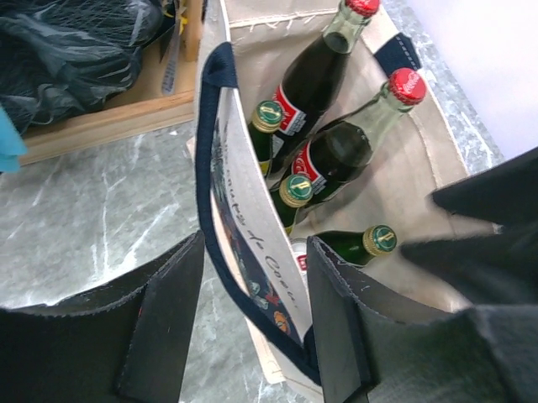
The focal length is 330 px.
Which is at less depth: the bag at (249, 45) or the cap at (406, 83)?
cap
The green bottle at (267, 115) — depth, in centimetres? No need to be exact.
30
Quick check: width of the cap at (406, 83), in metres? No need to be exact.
0.03
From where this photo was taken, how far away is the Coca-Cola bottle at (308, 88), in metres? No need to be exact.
0.31
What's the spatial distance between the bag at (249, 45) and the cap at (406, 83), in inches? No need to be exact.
6
